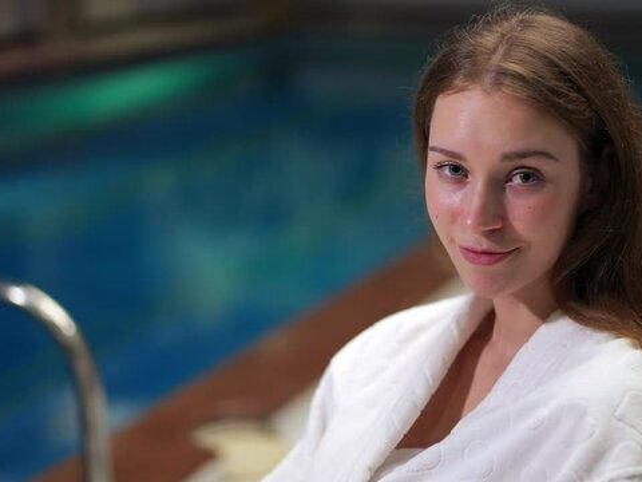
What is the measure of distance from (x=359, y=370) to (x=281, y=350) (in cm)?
237

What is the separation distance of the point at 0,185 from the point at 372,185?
6.54 ft

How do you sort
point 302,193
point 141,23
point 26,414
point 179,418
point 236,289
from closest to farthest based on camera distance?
1. point 179,418
2. point 26,414
3. point 236,289
4. point 302,193
5. point 141,23

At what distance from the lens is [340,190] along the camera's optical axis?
23.9 ft

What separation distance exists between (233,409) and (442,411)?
77.5 inches

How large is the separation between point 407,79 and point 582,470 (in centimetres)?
973

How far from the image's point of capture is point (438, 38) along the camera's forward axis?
155 centimetres

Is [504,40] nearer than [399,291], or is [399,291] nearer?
[504,40]

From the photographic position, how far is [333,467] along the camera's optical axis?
54.2 inches

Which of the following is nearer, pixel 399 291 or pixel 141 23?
pixel 399 291

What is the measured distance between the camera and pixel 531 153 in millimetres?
1200

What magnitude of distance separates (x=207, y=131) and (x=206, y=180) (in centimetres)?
143

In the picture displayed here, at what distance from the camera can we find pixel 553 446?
1.15 m

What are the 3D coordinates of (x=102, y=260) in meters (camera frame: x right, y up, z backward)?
(-0.95, -0.08, -5.96)

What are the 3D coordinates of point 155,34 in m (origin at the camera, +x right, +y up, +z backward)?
(-1.40, 1.75, -11.57)

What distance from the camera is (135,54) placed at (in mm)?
10839

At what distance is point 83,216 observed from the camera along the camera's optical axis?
6755 mm

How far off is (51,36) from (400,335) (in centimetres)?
929

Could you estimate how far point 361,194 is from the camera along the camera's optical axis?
718 cm

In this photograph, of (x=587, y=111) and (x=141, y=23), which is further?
(x=141, y=23)

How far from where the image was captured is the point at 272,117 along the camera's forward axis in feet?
31.4

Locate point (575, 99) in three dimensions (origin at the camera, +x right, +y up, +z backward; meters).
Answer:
(0.22, 0.12, -1.19)

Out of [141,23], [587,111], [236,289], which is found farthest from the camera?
[141,23]
